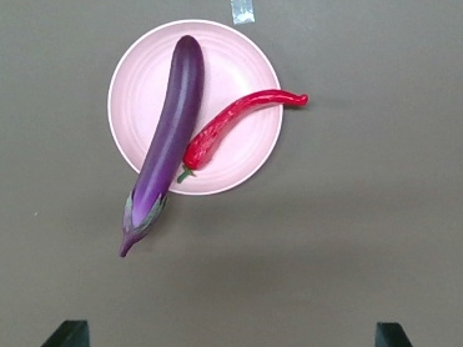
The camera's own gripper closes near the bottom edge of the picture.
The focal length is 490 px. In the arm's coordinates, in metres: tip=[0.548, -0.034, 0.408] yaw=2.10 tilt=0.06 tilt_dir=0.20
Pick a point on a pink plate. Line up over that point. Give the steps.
Pink plate: at (240, 70)
Where the gripper would land: (262, 155)
Offset right in the image ≈ -0.024 m
Offset up in the image ≈ 0.096 m
Image right, in the arm's axes = (cos(yaw), sin(yaw)) = (cos(2.10), sin(2.10)) = (-0.505, 0.863)
Image up, in the arm's axes = (-sin(yaw), cos(yaw)) = (-0.863, -0.505)
Move = offset right × image right + offset up × image up = -0.024 × (-0.505, 0.863) + 0.096 × (-0.863, -0.505) = (-0.071, -0.069) m
New position = tip + move = (0.548, -0.034) + (-0.071, -0.069) = (0.477, -0.103) m
Distance to move = √((-0.071)² + (-0.069)²) = 0.099 m
Lined up to begin with (within 0.02 m)? 0.099 ≥ 0.02, so no
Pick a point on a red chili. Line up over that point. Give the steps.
Red chili: at (201, 150)
Where the gripper would land: (262, 155)
Offset right in the image ≈ -0.068 m
Offset up in the image ≈ 0.008 m
Image right, in the arm's axes = (cos(yaw), sin(yaw)) = (cos(2.10), sin(2.10)) = (-0.505, 0.863)
Image up, in the arm's axes = (-sin(yaw), cos(yaw)) = (-0.863, -0.505)
Move = offset right × image right + offset up × image up = -0.068 × (-0.505, 0.863) + 0.008 × (-0.863, -0.505) = (0.027, -0.063) m
New position = tip + move = (0.548, -0.034) + (0.027, -0.063) = (0.575, -0.097) m
Distance to move = √(0.027² + (-0.063)²) = 0.069 m
Lined up to begin with (within 0.02 m)? 0.069 ≥ 0.02, so no
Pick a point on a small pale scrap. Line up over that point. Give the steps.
Small pale scrap: at (240, 4)
Where the gripper would land: (262, 155)
Offset right in the image ≈ -0.023 m
Offset up in the image ≈ 0.171 m
Image right, in the arm's axes = (cos(yaw), sin(yaw)) = (cos(2.10), sin(2.10)) = (-0.505, 0.863)
Image up, in the arm's axes = (-sin(yaw), cos(yaw)) = (-0.863, -0.505)
Move = offset right × image right + offset up × image up = -0.023 × (-0.505, 0.863) + 0.171 × (-0.863, -0.505) = (-0.136, -0.106) m
New position = tip + move = (0.548, -0.034) + (-0.136, -0.106) = (0.412, -0.140) m
Distance to move = √((-0.136)² + (-0.106)²) = 0.172 m
Lined up to begin with (within 0.02 m)? 0.172 ≥ 0.02, so no
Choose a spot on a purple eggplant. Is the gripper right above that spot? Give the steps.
Purple eggplant: at (145, 204)
Where the gripper would land: (262, 155)
Offset right in the image ≈ -0.124 m
Offset up in the image ≈ -0.042 m
Image right, in the arm's axes = (cos(yaw), sin(yaw)) = (cos(2.10), sin(2.10)) = (-0.505, 0.863)
Image up, in the arm's axes = (-sin(yaw), cos(yaw)) = (-0.863, -0.505)
Move = offset right × image right + offset up × image up = -0.124 × (-0.505, 0.863) + (-0.042) × (-0.863, -0.505) = (0.099, -0.086) m
New position = tip + move = (0.548, -0.034) + (0.099, -0.086) = (0.647, -0.120) m
Distance to move = √(0.099² + (-0.086)²) = 0.131 m
Lined up (within 0.02 m)? 0.131 ≥ 0.02, so no
